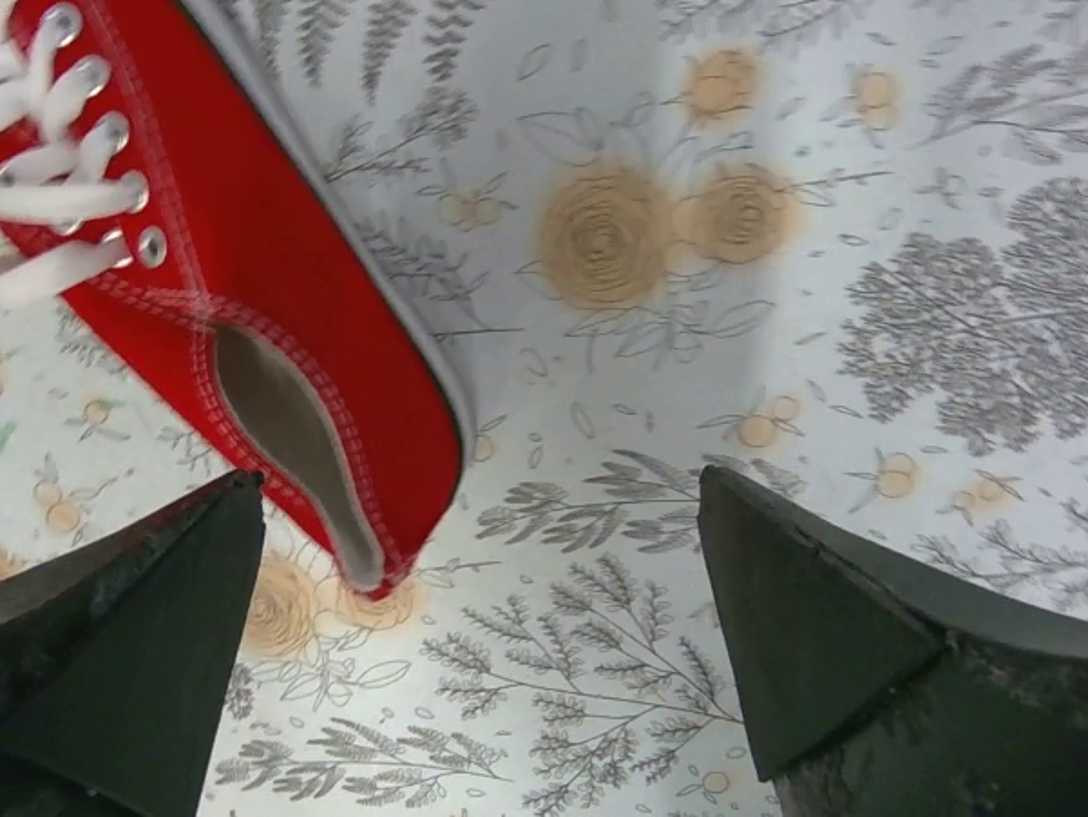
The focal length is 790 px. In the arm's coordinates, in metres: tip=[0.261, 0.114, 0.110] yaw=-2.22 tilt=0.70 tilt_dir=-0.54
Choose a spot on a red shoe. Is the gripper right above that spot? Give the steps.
Red shoe: pixel (57, 60)
Spot straight below the gripper: (511, 387)
Gap right in the picture ~ -0.113 m
Gap up in the picture ~ 0.093 m
Picture right, in the arm's axes = (cos(yaw), sin(yaw)) = (cos(-2.22), sin(-2.22)) = (-0.605, -0.797)
Picture up, in the arm's axes = (-sin(yaw), cos(yaw)) = (0.797, -0.605)
Move = gap right * picture right + gap up * picture up = -0.113 * (-0.605, -0.797) + 0.093 * (0.797, -0.605) = (0.142, 0.034) m
New position = tip + move = (0.261, 0.114) + (0.142, 0.034) = (0.403, 0.148) m
Length of the move = sqrt(0.142**2 + 0.034**2) = 0.146 m
Lined up (within 0.02 m)? 0.146 >= 0.02, so no
